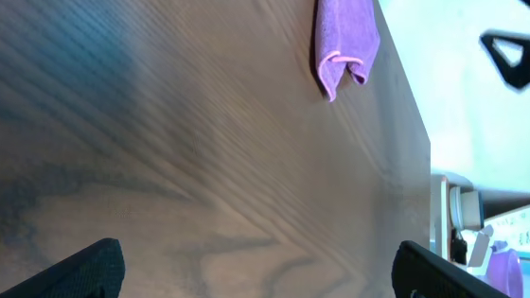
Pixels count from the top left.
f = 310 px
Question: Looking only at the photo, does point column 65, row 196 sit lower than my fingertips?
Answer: No

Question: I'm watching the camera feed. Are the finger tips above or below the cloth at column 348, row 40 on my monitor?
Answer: Below

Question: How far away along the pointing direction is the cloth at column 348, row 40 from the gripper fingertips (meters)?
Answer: 0.339 m

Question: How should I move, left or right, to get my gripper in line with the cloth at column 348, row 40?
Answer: Right

